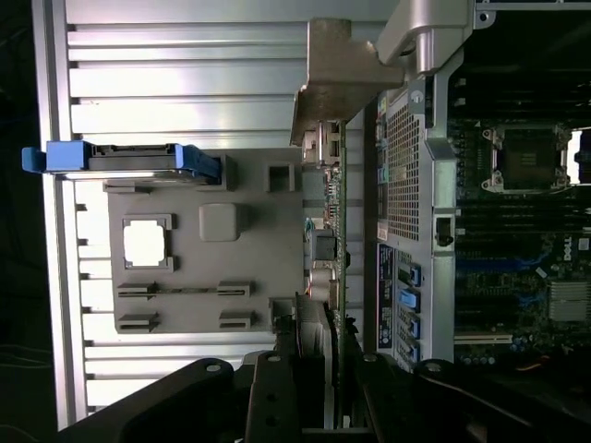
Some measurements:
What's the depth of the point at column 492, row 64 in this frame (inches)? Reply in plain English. From the viewpoint of this photo, the point at column 492, row 64 is 14.7 inches away.
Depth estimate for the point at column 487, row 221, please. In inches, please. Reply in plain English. From the lens, the point at column 487, row 221 is about 15.7 inches away.
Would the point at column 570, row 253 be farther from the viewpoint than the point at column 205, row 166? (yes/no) yes
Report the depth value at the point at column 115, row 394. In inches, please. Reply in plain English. The photo places the point at column 115, row 394 at a depth of 17.0 inches.
